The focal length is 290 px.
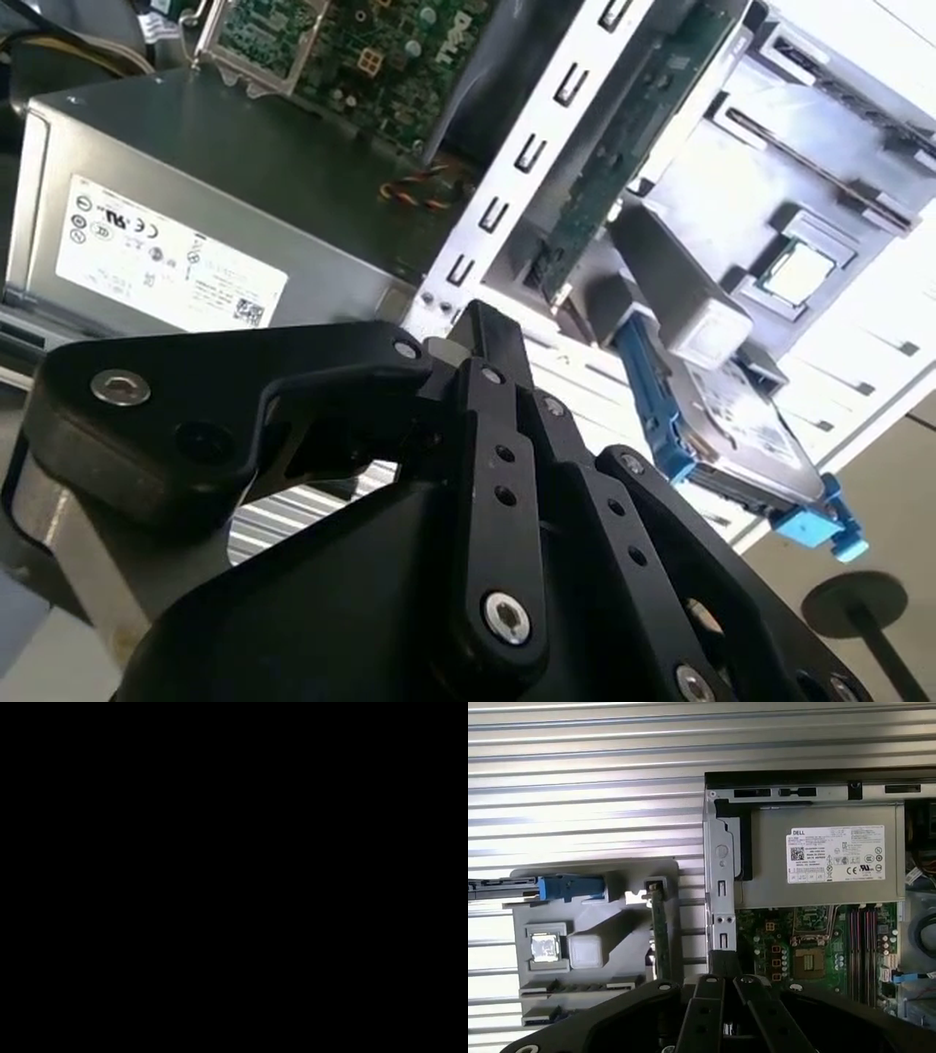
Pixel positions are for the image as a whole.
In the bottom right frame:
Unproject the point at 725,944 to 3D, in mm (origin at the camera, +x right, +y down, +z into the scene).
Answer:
(17, 46, 210)

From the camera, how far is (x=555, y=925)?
0.364m

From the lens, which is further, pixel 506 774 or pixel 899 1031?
pixel 506 774

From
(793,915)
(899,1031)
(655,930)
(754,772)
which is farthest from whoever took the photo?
(793,915)

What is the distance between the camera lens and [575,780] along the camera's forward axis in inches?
14.64

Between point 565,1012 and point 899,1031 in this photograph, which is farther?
point 565,1012

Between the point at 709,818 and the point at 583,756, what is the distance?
0.256 metres

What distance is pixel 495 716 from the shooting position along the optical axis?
1.205ft

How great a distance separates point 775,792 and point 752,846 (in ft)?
0.138

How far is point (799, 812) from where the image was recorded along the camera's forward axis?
22.2cm

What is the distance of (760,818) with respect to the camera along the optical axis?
0.221 meters

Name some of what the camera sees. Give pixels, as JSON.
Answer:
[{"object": "ram", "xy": [560, 1017]}]

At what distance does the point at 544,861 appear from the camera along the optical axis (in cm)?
37.6

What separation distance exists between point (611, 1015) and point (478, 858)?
397mm

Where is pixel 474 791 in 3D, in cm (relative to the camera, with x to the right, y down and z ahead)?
(-29.8, -11.7, 37.2)

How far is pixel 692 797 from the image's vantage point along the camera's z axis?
1.227ft

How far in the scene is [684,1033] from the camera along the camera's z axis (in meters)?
0.078

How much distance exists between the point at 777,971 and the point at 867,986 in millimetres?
119
